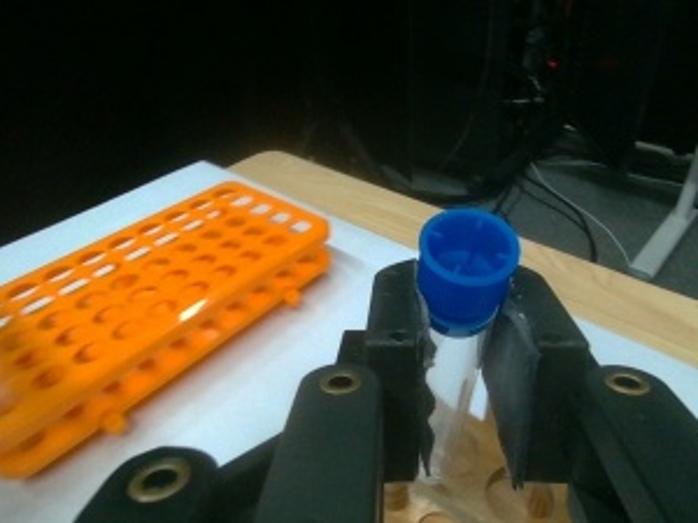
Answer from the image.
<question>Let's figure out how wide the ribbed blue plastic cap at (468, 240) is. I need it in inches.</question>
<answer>0.5 inches</answer>
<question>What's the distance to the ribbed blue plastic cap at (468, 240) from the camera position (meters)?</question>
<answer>0.074 meters</answer>
